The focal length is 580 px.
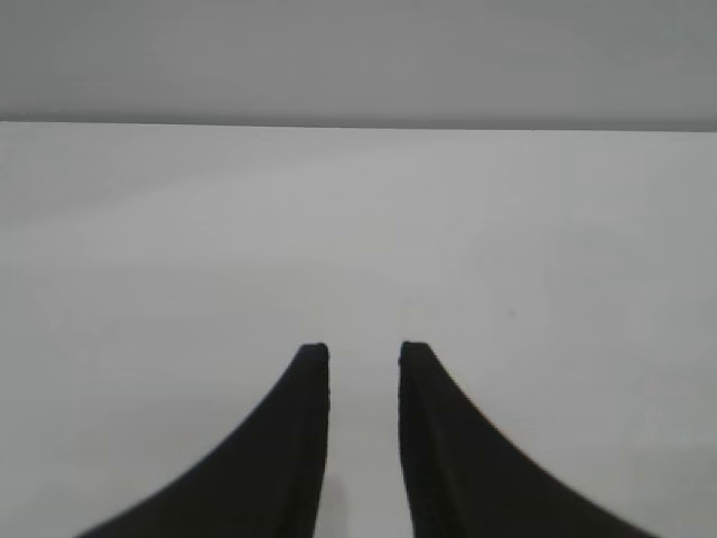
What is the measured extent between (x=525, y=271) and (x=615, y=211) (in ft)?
0.26

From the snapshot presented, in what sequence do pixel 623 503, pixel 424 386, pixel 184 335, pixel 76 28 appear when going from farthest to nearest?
pixel 76 28 → pixel 184 335 → pixel 623 503 → pixel 424 386

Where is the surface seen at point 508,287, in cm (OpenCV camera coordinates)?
(7.5, 1.8, 30.6)

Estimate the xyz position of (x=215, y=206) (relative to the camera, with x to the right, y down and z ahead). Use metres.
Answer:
(-0.086, -0.027, 0.332)

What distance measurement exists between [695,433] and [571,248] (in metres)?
0.11

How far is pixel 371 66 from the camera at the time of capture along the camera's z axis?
0.36 m

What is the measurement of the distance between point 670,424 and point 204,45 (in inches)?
12.56

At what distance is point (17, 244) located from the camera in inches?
12.14

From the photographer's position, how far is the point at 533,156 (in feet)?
1.23

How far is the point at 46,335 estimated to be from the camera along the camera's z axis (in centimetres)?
27.5

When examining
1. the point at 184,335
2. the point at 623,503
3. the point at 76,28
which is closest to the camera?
the point at 623,503

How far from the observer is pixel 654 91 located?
385 millimetres

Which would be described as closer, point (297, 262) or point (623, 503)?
point (623, 503)

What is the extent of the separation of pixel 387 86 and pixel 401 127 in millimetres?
35

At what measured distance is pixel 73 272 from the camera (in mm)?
298

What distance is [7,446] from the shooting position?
0.792ft

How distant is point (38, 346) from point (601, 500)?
0.26m

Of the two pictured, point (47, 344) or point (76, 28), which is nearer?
point (47, 344)

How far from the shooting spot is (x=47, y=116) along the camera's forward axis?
0.39 m

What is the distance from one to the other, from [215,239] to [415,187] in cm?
12.1

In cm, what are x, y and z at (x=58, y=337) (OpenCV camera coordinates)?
(-14.4, 3.9, 27.4)

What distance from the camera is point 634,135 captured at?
15.46 inches

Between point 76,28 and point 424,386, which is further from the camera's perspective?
point 76,28
